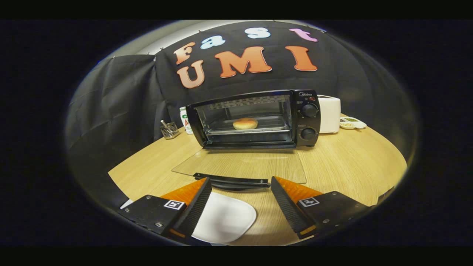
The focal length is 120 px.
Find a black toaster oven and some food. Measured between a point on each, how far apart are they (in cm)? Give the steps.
Black toaster oven: at (276, 134), depth ≈ 32.3 cm
Food: at (247, 123), depth ≈ 36.2 cm
Gap across the image ≈ 9.0 cm
Depth gap = 36.2 - 32.3 = 3.9 cm
Total distance = sqrt(gap across the image^2 + depth gap^2) = sqrt(9.0^2 + 3.9^2) = 9.8 cm
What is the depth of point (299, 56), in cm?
55.3
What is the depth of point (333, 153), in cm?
25.4
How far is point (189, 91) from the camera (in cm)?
93.6
